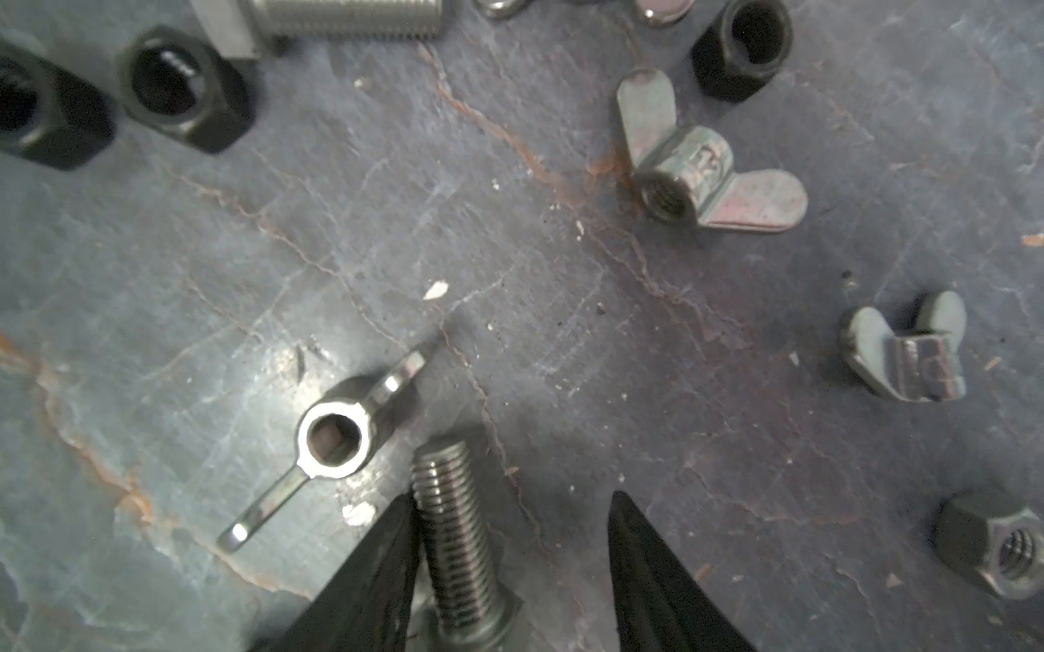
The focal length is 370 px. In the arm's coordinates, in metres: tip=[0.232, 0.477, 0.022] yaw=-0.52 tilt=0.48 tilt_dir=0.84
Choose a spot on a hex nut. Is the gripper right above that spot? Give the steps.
Hex nut: pixel (182, 89)
Spot straight below the gripper: (505, 505)
Offset right in the image ~ -0.079 m
Offset up in the image ~ 0.101 m
Image right, in the arm's axes = (cos(yaw), sin(yaw)) = (cos(-0.52), sin(-0.52)) = (0.868, -0.497)
Image up, in the arm's axes = (-sin(yaw), cos(yaw)) = (0.497, 0.868)
Move = offset right * image right + offset up * image up = -0.079 * (0.868, -0.497) + 0.101 * (0.497, 0.868) = (-0.018, 0.127) m
Target = tip + move = (0.232, 0.477) + (-0.018, 0.127) = (0.214, 0.604) m
Distance to move = sqrt((-0.018)**2 + 0.127**2) = 0.128 m
Lined up (within 0.02 m)? 0.128 >= 0.02, so no
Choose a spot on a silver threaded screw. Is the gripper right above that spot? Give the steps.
Silver threaded screw: pixel (451, 503)
Spot straight below the gripper: (505, 505)
Offset right in the image ~ -0.015 m
Offset up in the image ~ 0.010 m
Image right, in the arm's axes = (cos(yaw), sin(yaw)) = (cos(-0.52), sin(-0.52)) = (0.868, -0.497)
Image up, in the arm's axes = (-sin(yaw), cos(yaw)) = (0.497, 0.868)
Move = offset right * image right + offset up * image up = -0.015 * (0.868, -0.497) + 0.010 * (0.497, 0.868) = (-0.008, 0.016) m
Target = tip + move = (0.232, 0.477) + (-0.008, 0.016) = (0.224, 0.493) m
Distance to move = sqrt((-0.008)**2 + 0.016**2) = 0.018 m
Lined up (within 0.02 m)? 0.018 < 0.02, so yes
